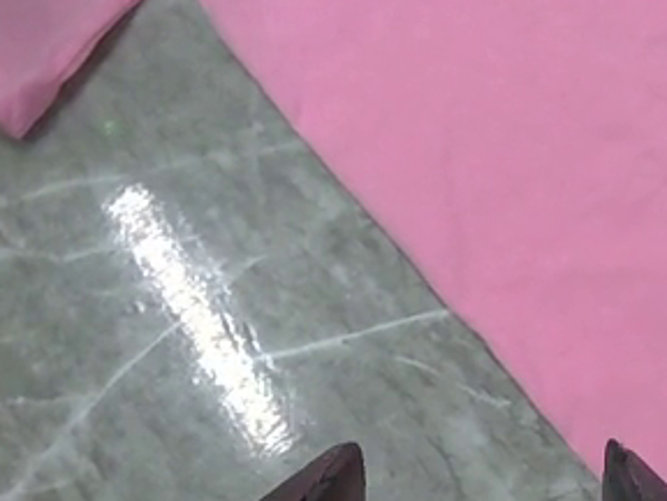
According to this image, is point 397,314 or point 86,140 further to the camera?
point 86,140

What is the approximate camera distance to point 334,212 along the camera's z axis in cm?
35.8

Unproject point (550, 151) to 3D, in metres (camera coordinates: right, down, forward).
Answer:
(0.081, -0.037, 0.341)

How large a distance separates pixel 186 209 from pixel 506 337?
13.3 centimetres

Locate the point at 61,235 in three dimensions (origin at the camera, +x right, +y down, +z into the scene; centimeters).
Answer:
(-10.3, -0.4, 38.3)

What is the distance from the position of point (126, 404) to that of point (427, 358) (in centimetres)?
11.6

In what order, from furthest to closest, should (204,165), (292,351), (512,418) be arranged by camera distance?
(204,165), (292,351), (512,418)

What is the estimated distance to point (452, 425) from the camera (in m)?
0.329

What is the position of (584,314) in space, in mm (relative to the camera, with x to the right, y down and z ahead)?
(92, 23, 325)

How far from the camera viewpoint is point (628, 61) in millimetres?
340

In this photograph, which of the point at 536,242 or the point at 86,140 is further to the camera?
the point at 86,140

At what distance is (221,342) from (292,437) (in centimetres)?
4.6

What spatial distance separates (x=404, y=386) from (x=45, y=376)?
0.139 m

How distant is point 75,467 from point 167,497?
0.126 feet

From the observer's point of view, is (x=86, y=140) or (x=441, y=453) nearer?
(x=441, y=453)

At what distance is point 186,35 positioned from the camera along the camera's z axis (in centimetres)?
38.8

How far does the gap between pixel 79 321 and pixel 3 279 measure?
0.118 feet

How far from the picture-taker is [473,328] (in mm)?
333

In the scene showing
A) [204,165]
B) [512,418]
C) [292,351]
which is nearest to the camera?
[512,418]

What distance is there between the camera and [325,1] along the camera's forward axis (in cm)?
37.6

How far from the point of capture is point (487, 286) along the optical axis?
33.6cm

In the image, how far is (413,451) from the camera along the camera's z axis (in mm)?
331

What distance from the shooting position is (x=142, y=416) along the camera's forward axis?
359mm
